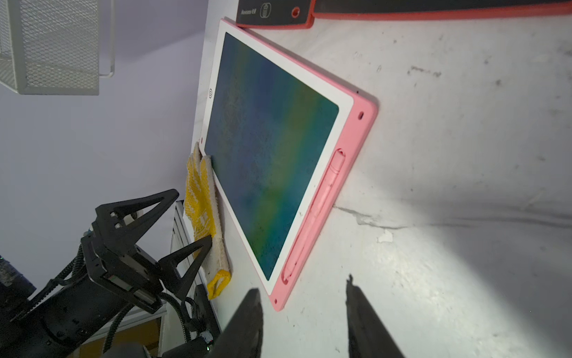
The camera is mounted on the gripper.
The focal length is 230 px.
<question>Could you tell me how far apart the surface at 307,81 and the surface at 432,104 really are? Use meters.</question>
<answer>0.095 meters</answer>
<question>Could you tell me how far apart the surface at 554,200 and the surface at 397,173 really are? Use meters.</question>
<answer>0.060 meters</answer>
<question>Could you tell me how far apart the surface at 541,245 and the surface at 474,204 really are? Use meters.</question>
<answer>0.024 meters</answer>
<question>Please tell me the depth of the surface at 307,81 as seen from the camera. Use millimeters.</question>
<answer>179 millimeters</answer>
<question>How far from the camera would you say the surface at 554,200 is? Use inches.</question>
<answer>3.1 inches</answer>
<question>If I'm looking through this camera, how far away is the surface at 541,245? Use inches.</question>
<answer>3.2 inches</answer>
